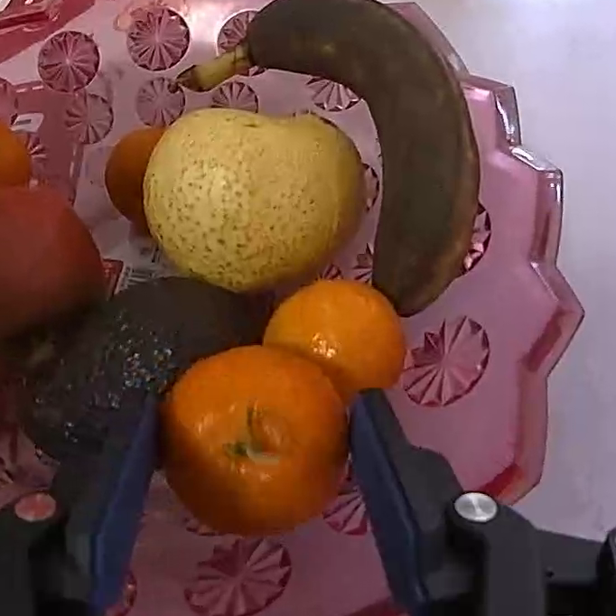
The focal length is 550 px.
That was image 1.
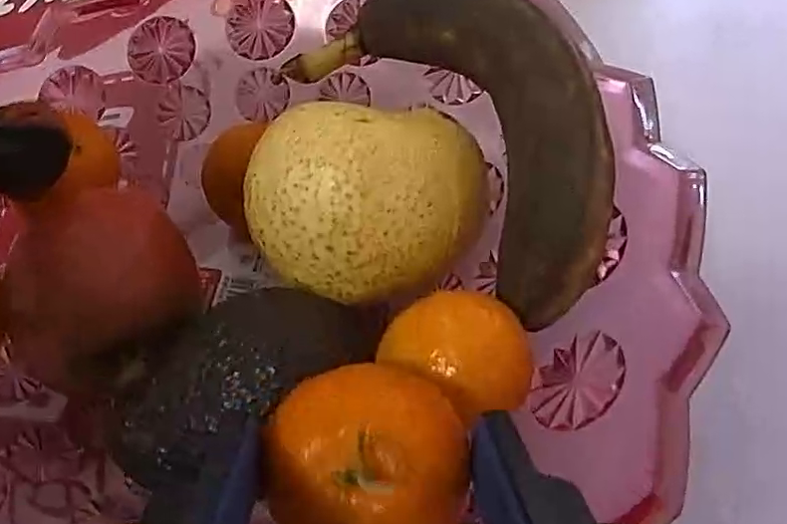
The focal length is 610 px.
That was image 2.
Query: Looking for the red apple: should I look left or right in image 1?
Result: Left
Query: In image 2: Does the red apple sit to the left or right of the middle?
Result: Left
